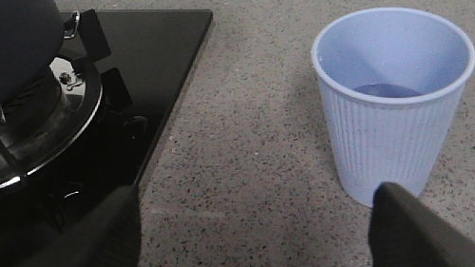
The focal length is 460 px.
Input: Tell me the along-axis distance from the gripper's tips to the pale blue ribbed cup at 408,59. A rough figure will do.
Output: 0.17 m or so.
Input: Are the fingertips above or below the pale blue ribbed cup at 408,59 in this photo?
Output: The fingertips appear below the pale blue ribbed cup at 408,59 in the photo.
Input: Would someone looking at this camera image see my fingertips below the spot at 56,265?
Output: No.
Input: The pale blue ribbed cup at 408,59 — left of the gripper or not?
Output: No.
